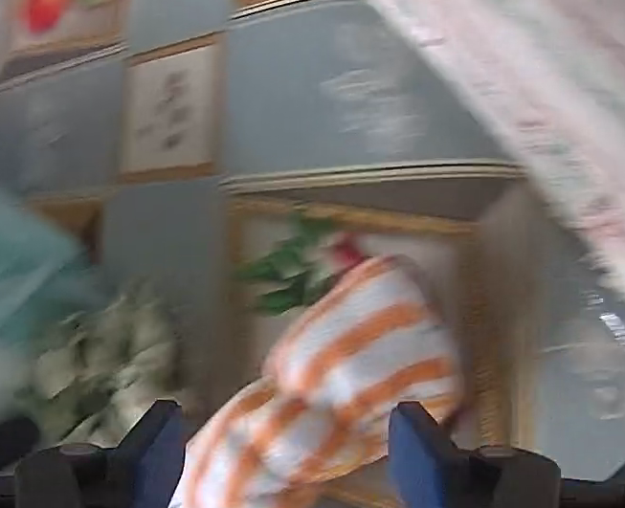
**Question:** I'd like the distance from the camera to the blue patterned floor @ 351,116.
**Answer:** Around 27.2 centimetres.

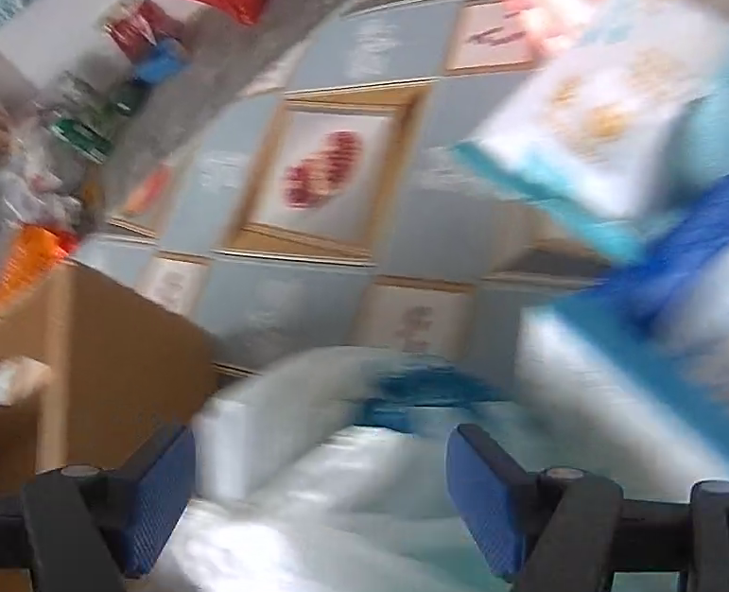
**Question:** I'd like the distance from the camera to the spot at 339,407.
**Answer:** Around 28.6 centimetres.

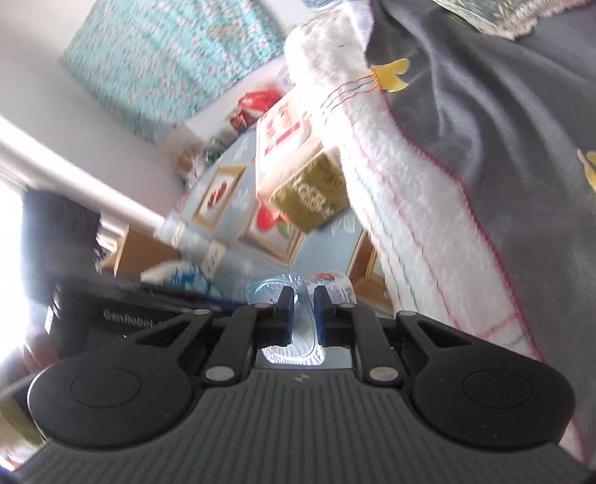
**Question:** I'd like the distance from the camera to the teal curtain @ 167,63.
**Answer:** Around 142.4 centimetres.

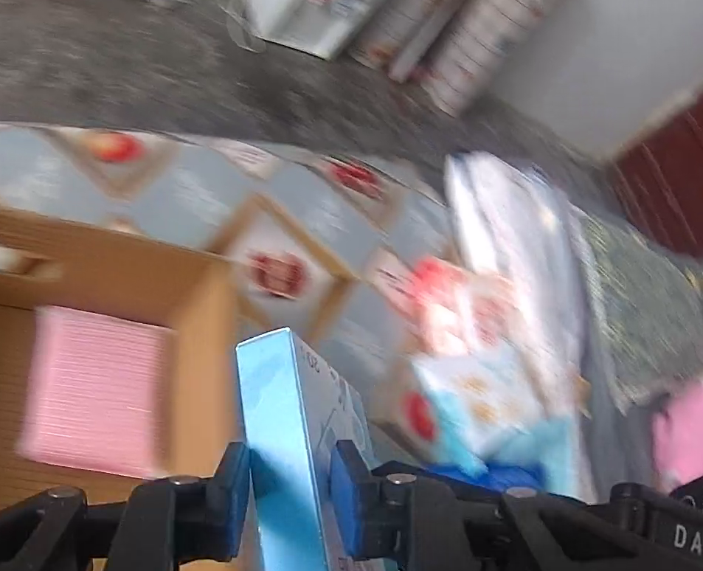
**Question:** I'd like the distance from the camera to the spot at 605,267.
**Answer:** Around 75.0 centimetres.

